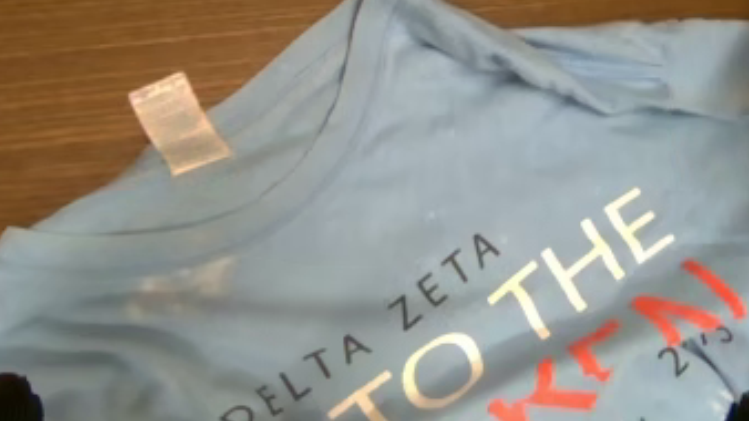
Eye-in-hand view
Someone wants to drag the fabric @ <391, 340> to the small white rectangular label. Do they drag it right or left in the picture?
left
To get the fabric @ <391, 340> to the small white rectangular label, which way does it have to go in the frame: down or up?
up
